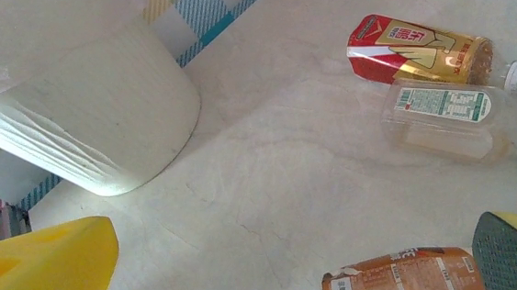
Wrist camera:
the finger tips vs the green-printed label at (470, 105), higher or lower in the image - lower
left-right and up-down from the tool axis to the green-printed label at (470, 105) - 0.148 meters right and 0.065 meters down
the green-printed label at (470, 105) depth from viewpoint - 0.298 meters
